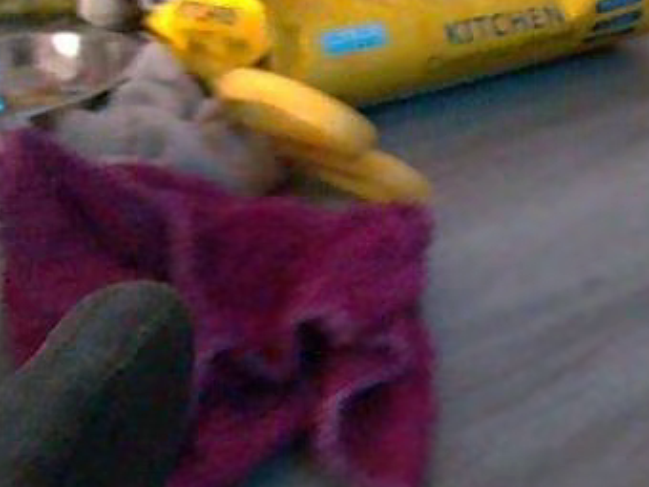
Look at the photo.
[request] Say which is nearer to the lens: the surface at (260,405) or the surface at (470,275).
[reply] It looks like the surface at (260,405) is nearer.
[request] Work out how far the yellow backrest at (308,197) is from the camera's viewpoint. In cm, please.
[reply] I can't tell, because I don't see any yellow backrest.
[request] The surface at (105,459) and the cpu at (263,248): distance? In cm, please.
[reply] I can't see the cpu here.
